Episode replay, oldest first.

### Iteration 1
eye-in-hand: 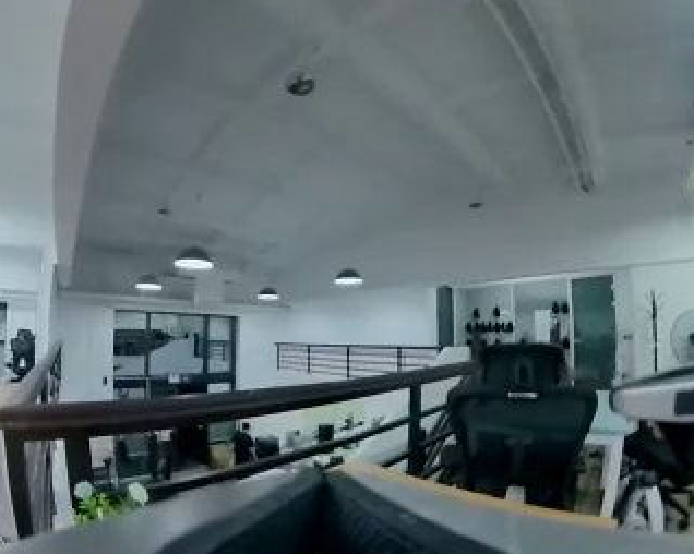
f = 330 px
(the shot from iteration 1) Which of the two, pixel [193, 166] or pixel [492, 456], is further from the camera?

pixel [193, 166]

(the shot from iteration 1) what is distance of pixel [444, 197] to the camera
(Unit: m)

5.36 m


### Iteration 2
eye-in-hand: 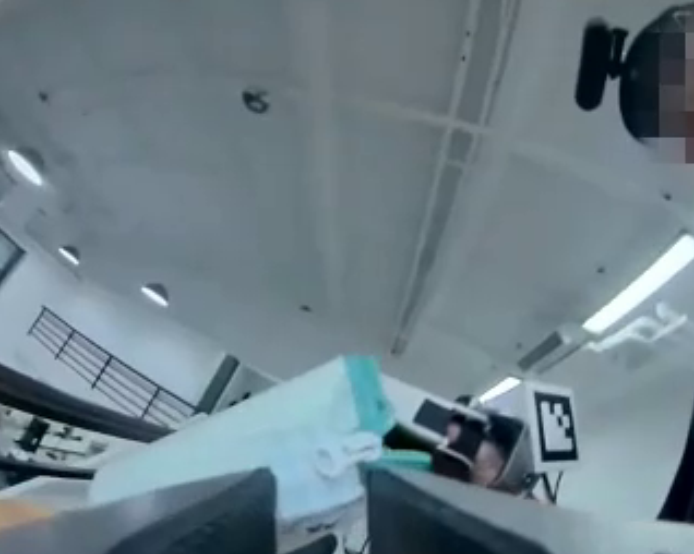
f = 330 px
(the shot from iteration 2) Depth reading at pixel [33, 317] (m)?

5.37 m

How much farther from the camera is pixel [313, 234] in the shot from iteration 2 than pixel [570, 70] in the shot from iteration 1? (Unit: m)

1.47 m

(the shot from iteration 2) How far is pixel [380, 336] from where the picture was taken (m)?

5.45 m

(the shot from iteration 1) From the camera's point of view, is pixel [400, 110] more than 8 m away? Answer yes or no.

no

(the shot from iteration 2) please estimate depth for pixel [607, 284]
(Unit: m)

2.71 m

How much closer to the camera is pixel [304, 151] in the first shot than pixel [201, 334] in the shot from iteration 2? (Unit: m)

1.83 m

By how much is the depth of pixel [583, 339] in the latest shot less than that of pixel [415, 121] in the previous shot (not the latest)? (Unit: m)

0.98 m

